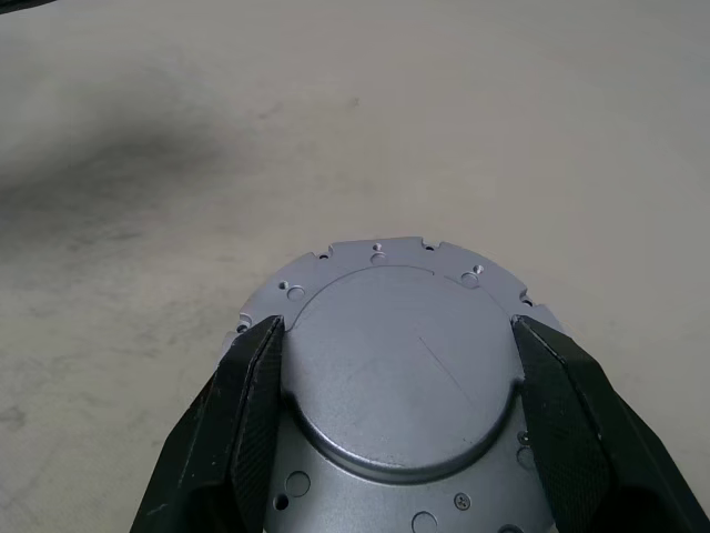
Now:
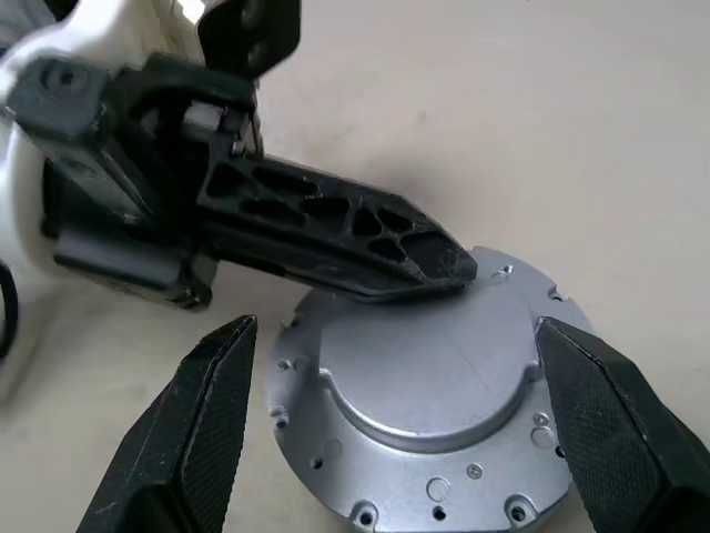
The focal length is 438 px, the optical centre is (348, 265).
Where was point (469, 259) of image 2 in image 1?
moved
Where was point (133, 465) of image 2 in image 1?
on the gripper
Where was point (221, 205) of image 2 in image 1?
moved
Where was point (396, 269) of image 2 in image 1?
moved
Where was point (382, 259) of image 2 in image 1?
moved
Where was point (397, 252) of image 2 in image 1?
moved
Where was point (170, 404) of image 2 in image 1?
on the gripper
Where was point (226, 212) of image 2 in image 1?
moved
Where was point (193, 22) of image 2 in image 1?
out of view
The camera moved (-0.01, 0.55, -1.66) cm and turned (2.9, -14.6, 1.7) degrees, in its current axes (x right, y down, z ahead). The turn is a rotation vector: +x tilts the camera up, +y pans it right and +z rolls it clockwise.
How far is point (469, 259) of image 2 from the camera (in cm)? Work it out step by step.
In image 1: it moved, so can't triangulate
Depth by eye ≈ 12.0 cm
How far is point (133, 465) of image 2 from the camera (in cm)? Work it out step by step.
In image 1: it moves with the camera, so can't triangulate
Depth by eye ≈ 6.1 cm
